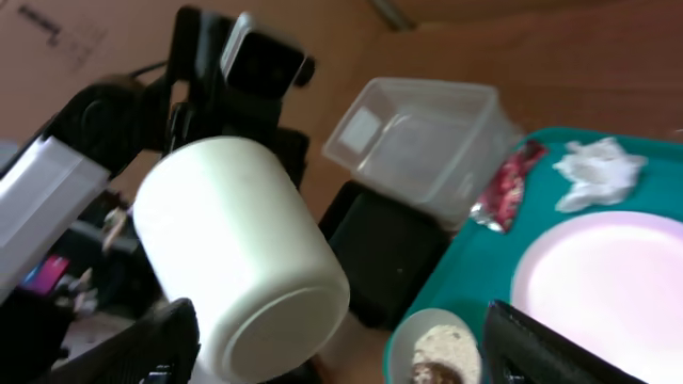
Can you tell if your hand is to the right of the tissue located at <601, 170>?
1. No
2. Yes
-> 1
Could you work out how the plate located at <599, 278> must move to reach the tissue located at <601, 170>, in terms of the camera's left/right, up/down and forward/back?
1. left: 0.9 inches, down: 4.5 inches, forward: 1.0 inches
2. right: 0.9 inches, down: 4.5 inches, forward: 1.0 inches
3. right: 0.9 inches, up: 4.5 inches, forward: 1.0 inches
4. left: 0.9 inches, up: 4.5 inches, forward: 1.0 inches
-> 3
To get the tissue onto the teal tray located at <471, 278>, is the required image direction down or up?
1. up
2. down
-> 2
Imagine someone sliding the teal tray located at <471, 278> over to the plate located at <599, 278>. Right or left, in the image?
1. right
2. left
-> 1
